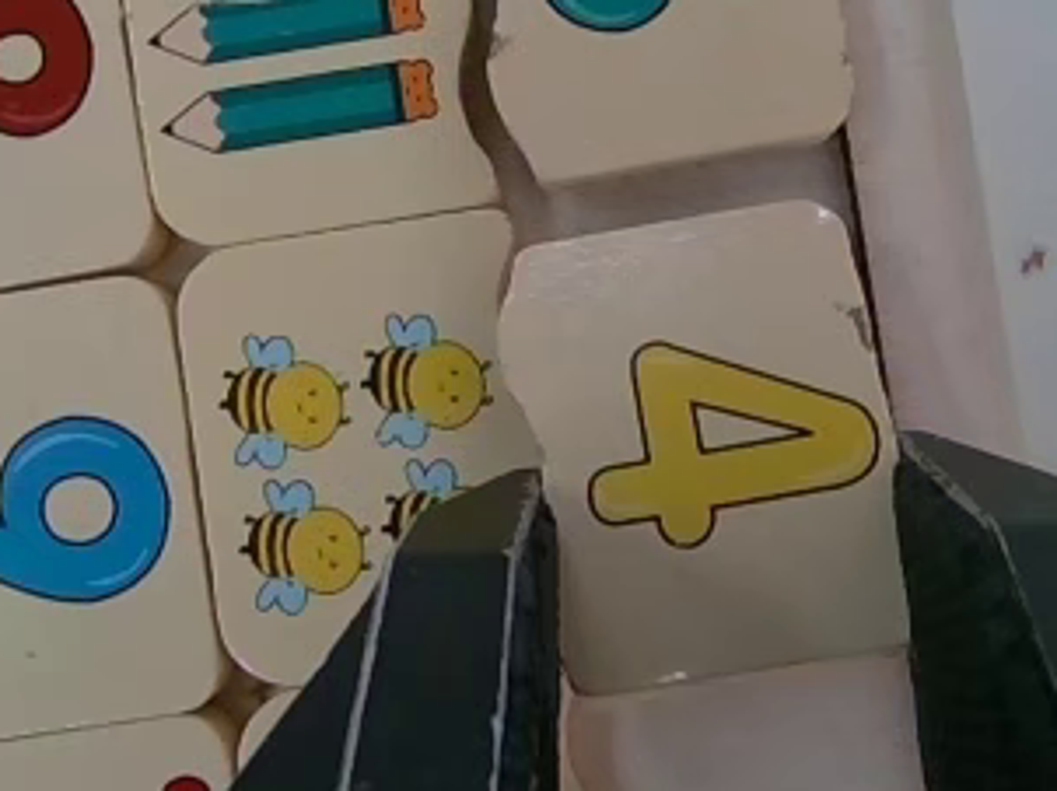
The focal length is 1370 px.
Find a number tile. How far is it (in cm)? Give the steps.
Position in the image: (691, 358)
Edge pixels: (668, 226), (742, 668)
Size in pixels = sqrt((742 - 668)^2 + (668 - 226)^2) = 448 px
Actual size ≈ 3.3 cm
Depth = focal length * actual size / size in pixels = 1370 * 3.3 / 448 = 10.1 cm
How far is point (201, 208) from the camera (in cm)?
10.8
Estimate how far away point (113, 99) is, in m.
0.11
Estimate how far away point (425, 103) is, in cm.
10.7
